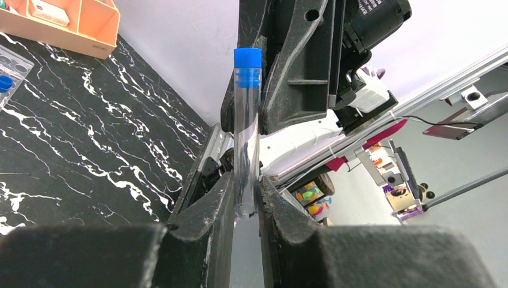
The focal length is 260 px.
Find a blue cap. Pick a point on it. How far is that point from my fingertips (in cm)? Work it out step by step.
Where the fingertips would meet: at (245, 179), depth ≈ 14.9 cm
Blue cap: at (247, 55), depth ≈ 11.1 cm
Forward = object depth − fingertip depth = 11.1 − 14.9 = -3.8 cm
Right of the fingertips ≈ 0.1 cm
Down from the fingertips ≈ -5.8 cm
Distance = √(forward² + right² + down²) = √((-3.8)² + 0.1² + (-5.8)²) = 6.9 cm
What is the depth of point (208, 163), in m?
0.661
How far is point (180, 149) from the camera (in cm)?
61.4
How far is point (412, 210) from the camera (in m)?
2.585
